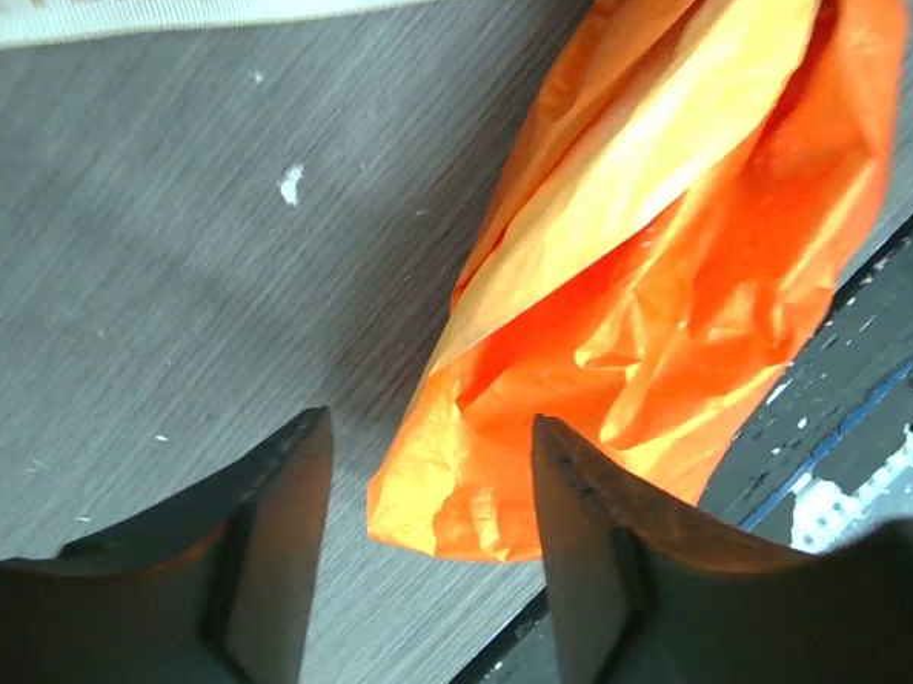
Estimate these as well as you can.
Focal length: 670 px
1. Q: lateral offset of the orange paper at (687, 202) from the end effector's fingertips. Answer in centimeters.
right by 5.9cm
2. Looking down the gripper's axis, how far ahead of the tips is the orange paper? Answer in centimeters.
3.9cm
